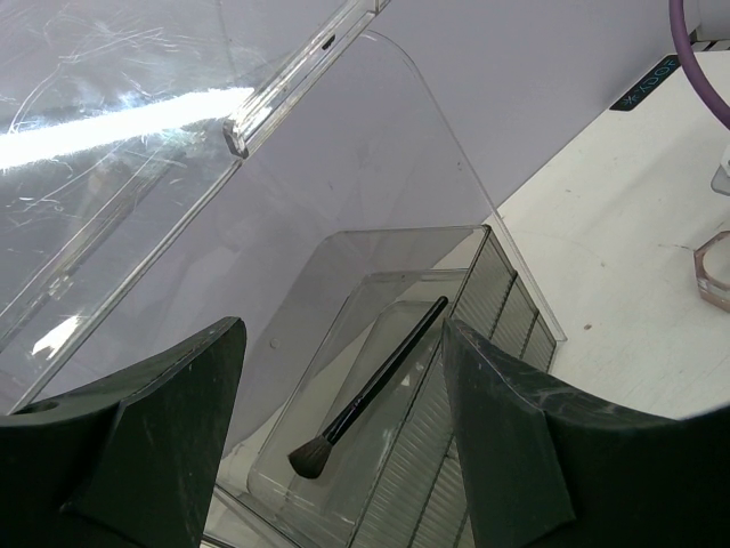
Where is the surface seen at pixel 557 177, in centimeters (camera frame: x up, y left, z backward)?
(12.6, -25.1, -55.8)

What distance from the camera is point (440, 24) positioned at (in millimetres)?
460

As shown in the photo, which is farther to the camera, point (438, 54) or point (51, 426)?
point (438, 54)

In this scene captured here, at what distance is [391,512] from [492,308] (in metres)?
0.15

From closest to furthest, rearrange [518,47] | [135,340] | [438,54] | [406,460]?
1. [406,460]
2. [135,340]
3. [438,54]
4. [518,47]

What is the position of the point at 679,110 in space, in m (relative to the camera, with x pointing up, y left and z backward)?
(0.193, -0.372, -0.509)

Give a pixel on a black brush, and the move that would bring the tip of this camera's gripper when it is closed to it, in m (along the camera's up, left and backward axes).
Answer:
(376, 383), offset (-0.064, -0.021, -0.196)

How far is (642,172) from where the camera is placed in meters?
0.48

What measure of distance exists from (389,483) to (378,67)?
0.812 ft

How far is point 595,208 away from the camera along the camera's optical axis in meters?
0.49

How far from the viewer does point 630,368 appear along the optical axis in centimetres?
35.7

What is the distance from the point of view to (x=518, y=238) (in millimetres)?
529

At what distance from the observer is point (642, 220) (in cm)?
44.0

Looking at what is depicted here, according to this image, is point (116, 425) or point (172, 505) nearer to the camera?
point (116, 425)

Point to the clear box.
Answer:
(343,171)

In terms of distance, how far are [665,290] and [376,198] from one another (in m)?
0.26

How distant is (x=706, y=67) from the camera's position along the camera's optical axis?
527 mm

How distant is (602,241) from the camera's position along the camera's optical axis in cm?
45.3

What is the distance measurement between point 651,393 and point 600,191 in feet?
0.83
